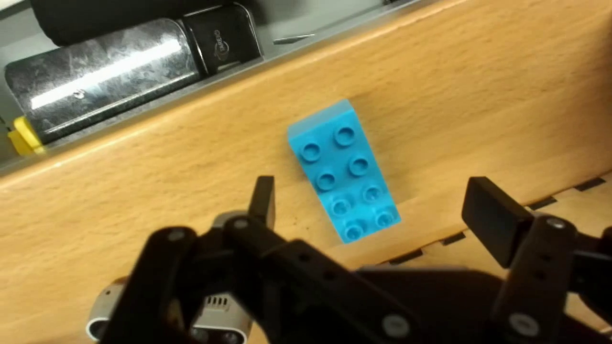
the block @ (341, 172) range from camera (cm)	17.8
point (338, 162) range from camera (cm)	17.6
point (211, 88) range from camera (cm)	19.3
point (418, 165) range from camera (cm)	20.8
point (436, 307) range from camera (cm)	8.2
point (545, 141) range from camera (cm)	21.0
